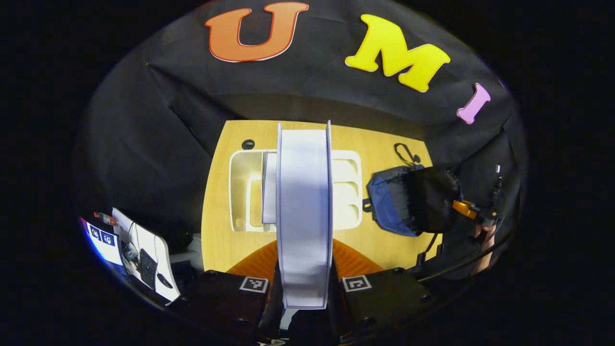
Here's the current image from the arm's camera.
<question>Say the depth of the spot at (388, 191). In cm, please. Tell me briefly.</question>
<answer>Maybe 49.4 cm.</answer>
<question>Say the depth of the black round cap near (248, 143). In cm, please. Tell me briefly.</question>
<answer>Maybe 55.2 cm.</answer>
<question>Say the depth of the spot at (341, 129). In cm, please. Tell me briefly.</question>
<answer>Maybe 60.6 cm.</answer>
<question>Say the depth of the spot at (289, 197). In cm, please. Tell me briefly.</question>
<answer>Maybe 10.5 cm.</answer>
